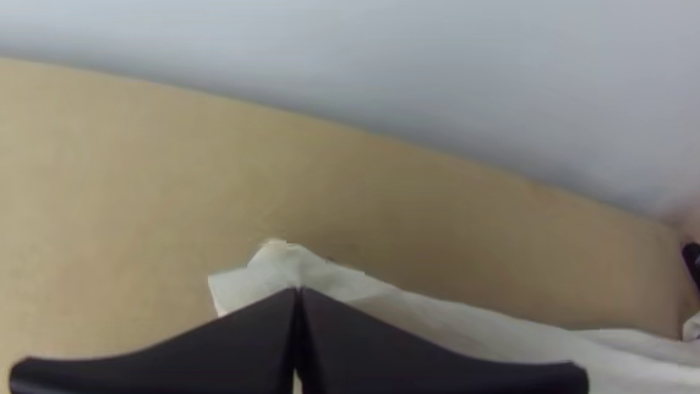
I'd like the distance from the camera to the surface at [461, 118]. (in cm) That's 46.3 centimetres.
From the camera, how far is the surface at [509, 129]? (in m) Depth: 0.491 metres.
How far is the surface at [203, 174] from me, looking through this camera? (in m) The surface at [203, 174] sits about 0.213 metres away.
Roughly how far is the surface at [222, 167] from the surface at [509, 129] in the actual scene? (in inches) Around 15.1 inches, point to point.
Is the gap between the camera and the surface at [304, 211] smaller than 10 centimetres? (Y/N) N
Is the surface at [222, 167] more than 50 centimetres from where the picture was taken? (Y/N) N
